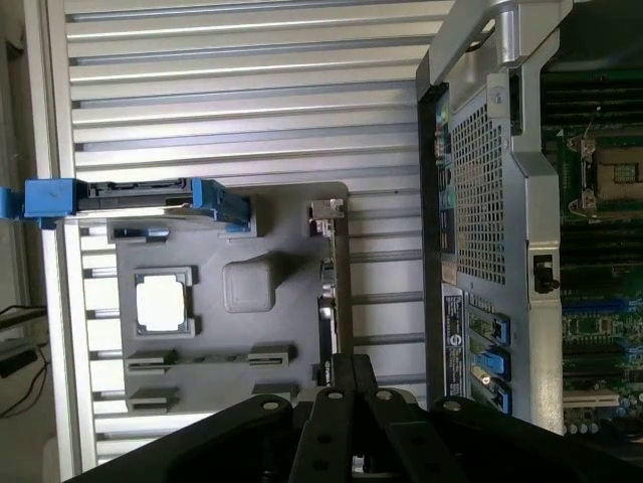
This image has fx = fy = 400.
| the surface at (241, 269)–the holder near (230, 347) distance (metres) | 0.169 |
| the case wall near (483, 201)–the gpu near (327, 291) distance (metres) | 0.126 |
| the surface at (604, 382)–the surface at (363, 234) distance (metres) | 0.252 |
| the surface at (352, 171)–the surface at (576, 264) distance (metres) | 0.216 |
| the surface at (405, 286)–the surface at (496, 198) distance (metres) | 0.156 |
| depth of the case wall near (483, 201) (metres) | 0.253 |
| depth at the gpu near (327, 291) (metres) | 0.297 |
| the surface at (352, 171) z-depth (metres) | 0.372 |
